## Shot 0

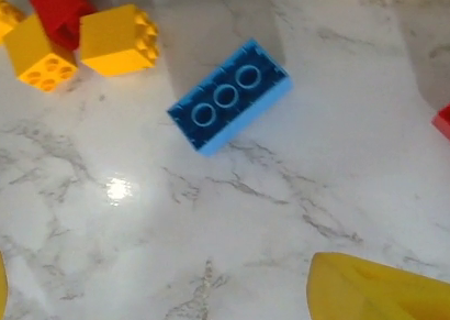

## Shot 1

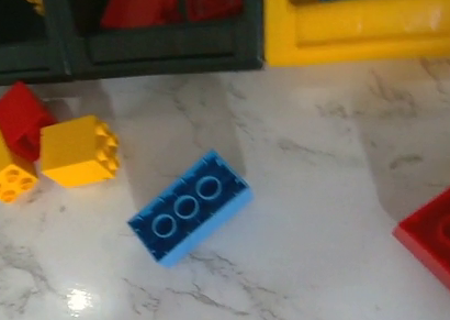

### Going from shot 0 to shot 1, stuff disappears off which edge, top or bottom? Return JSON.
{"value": "bottom"}

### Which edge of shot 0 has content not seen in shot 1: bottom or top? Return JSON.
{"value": "bottom"}

